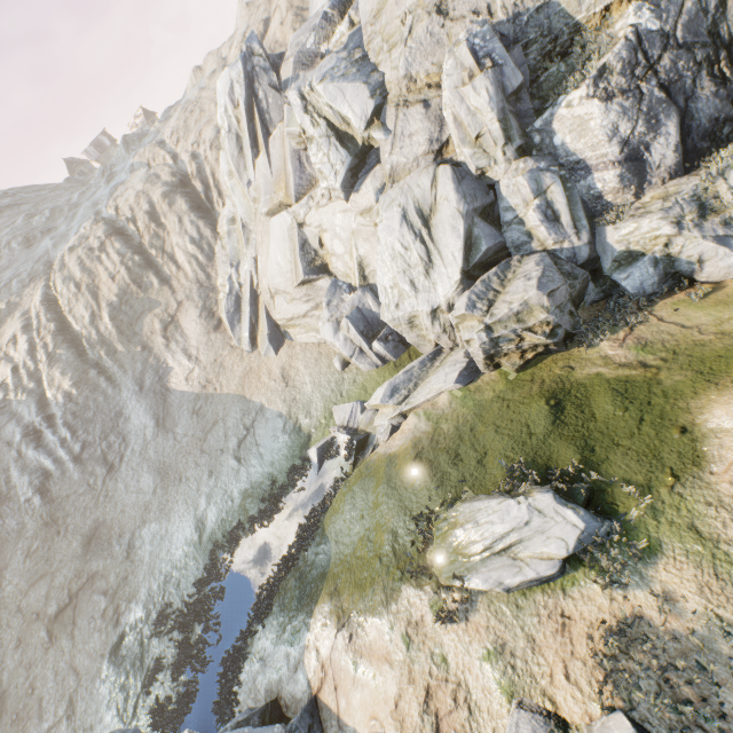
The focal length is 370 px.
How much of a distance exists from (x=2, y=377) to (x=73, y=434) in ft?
42.4

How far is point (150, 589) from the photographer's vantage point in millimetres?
18125

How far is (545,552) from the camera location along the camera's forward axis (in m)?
7.69

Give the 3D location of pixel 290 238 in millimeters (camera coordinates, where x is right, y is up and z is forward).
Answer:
(-4179, 7007, 20109)

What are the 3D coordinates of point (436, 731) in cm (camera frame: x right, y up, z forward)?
(135, -699, 702)

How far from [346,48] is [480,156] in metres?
9.45

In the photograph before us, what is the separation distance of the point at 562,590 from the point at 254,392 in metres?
18.1

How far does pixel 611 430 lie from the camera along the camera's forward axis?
8.67 metres

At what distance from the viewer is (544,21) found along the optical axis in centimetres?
1113

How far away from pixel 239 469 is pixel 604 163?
19862 mm

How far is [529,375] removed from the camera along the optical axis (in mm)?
11359

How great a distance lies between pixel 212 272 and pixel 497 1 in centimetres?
2362

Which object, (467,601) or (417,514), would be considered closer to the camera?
(467,601)

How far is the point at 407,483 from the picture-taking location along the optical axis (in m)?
11.6

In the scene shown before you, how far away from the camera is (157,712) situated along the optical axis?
1434cm

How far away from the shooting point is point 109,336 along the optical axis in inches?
1169

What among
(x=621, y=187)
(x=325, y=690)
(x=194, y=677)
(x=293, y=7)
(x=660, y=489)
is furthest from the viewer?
(x=293, y=7)

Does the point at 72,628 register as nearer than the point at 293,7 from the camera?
Yes

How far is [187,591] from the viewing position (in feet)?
55.7

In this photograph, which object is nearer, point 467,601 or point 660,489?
point 660,489

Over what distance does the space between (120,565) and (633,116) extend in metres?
29.0

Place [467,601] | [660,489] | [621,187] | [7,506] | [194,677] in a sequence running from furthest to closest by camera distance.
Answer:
1. [7,506]
2. [194,677]
3. [621,187]
4. [467,601]
5. [660,489]

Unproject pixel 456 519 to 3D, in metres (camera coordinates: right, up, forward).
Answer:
(2.30, -3.91, 9.38)
